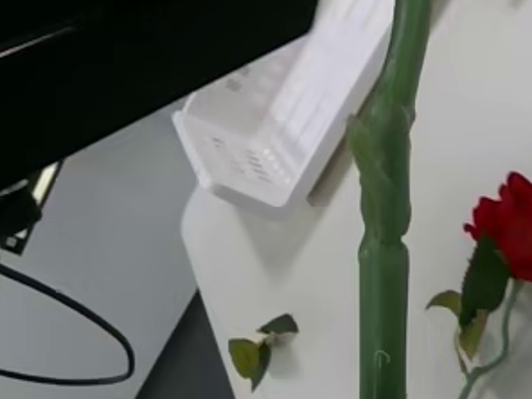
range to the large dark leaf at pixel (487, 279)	0.441 meters.
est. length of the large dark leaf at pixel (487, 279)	0.048 meters.
